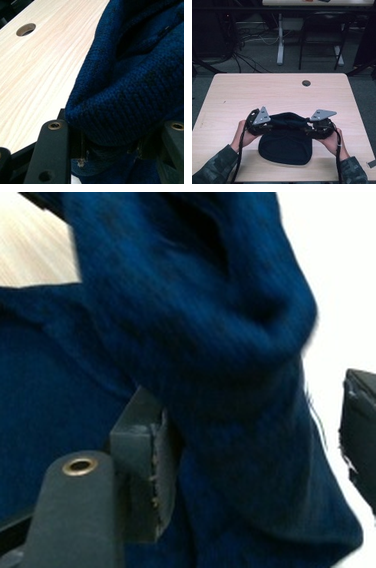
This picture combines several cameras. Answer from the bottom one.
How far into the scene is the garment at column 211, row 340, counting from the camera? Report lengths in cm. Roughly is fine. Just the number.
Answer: 8
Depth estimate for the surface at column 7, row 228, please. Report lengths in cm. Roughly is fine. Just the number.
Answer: 31
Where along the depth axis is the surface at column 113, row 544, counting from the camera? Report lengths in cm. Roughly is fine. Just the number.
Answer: 6
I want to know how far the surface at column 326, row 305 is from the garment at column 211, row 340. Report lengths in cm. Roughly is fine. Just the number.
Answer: 20
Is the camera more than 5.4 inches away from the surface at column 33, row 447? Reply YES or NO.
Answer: YES.
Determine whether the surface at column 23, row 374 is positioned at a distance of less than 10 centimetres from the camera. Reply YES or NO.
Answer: NO.
